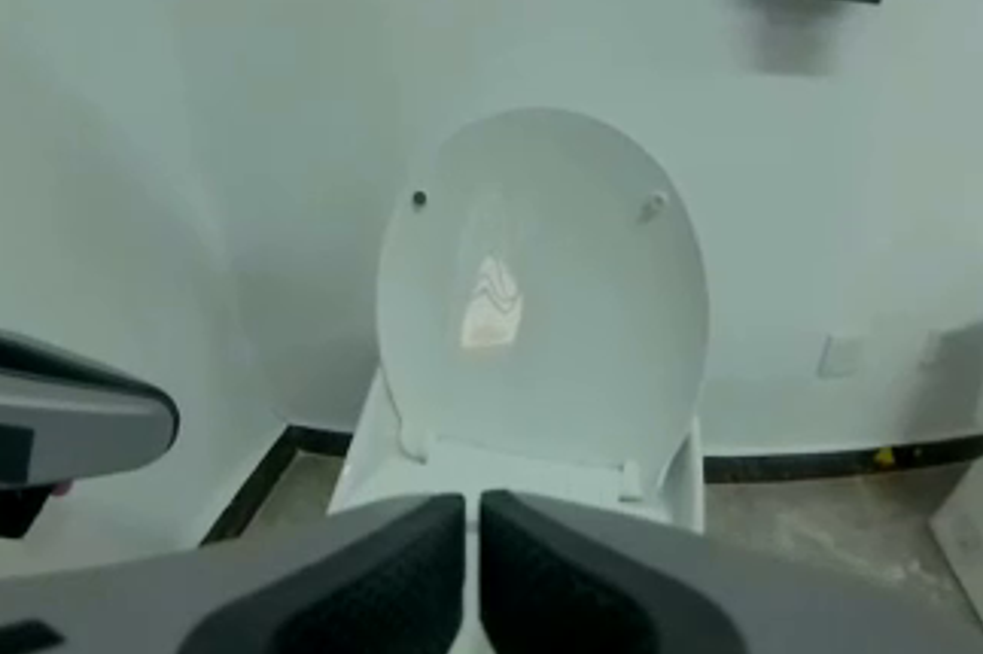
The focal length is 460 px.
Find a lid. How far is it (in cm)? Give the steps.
Position in the image: (546, 299)
Edges: (383, 265), (707, 316)
Span in the image = sqrt((707 - 383)**2 + (316 - 265)**2) = 328 px
Real span ~ 35.0 cm
Distance from the camera = focal length * real span / span in the image = 460 * 35.0 / 328 = 49.1 cm
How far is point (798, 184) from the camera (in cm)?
64.8
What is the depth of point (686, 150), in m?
0.671
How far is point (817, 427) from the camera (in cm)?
80.9
